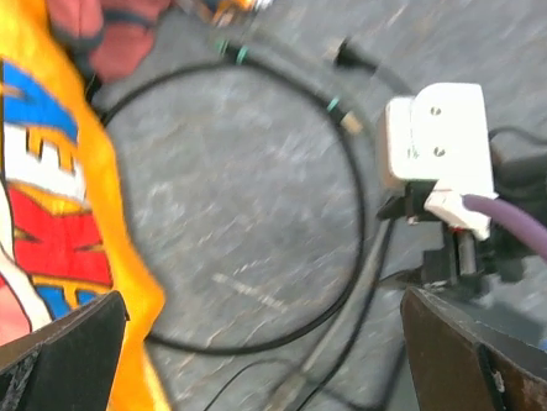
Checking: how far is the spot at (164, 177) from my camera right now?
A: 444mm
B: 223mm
A: 444mm
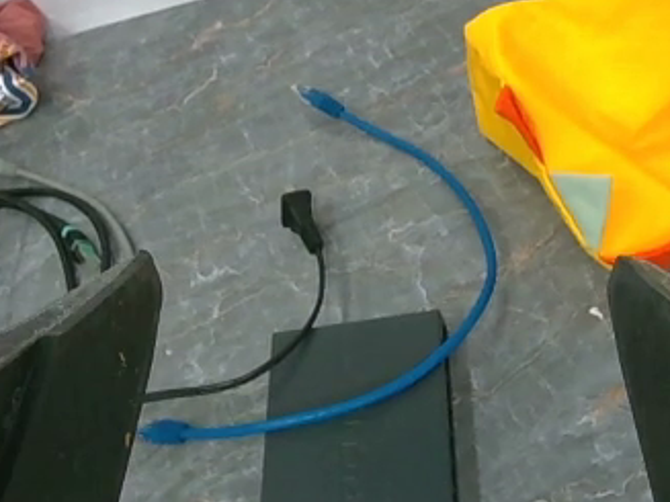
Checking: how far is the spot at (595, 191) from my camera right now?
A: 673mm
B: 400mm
B: 400mm
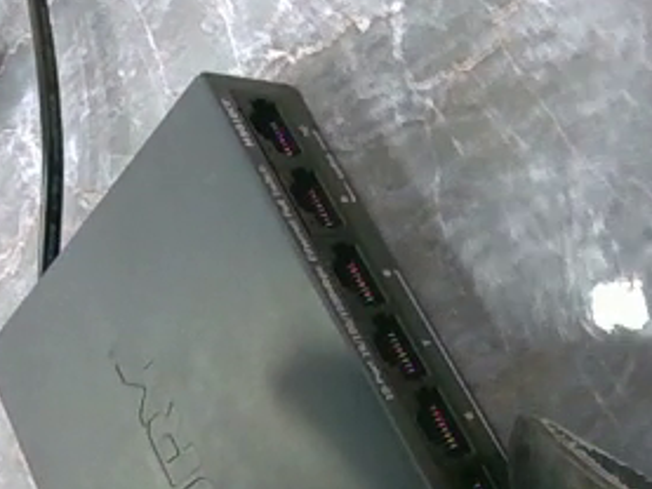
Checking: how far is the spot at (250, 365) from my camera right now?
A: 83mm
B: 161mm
B: 161mm
